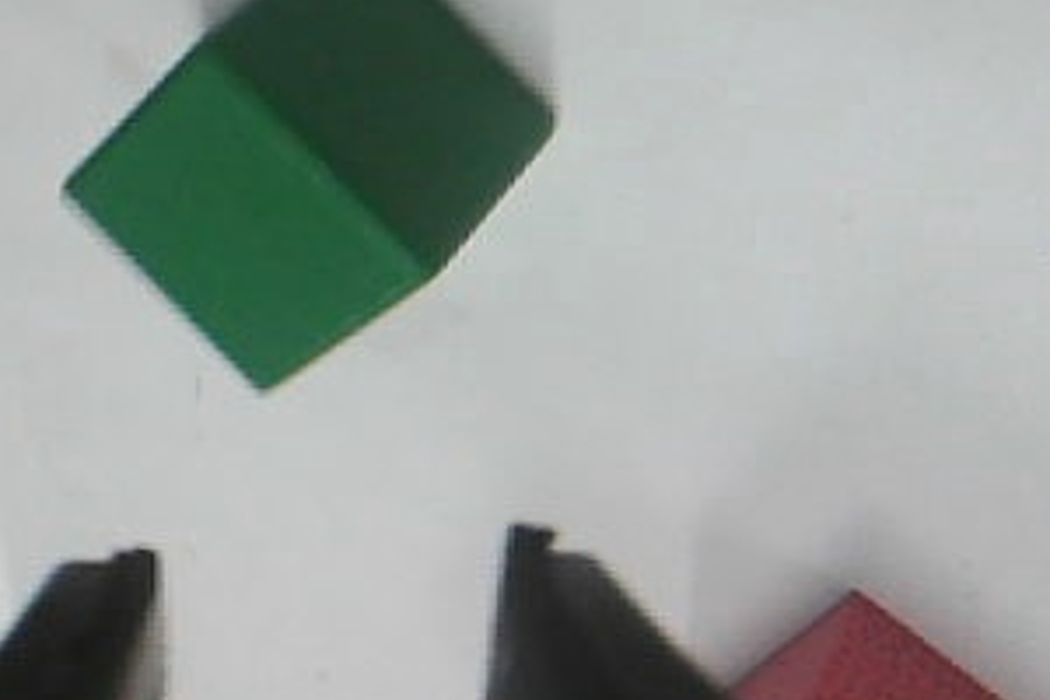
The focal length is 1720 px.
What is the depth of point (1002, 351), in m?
0.257
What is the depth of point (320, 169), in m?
0.238
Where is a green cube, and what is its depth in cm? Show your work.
Location: (334, 138)
Endpoints: (174, 299), (456, 17)
Span in the image = sqrt((456 - 174)^2 + (299 - 17)^2) = 399 px
True span ≈ 6.1 cm
Depth = focal length * true span / span in the image = 1720 * 6.1 / 399 = 26.3 cm
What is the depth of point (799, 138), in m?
0.254
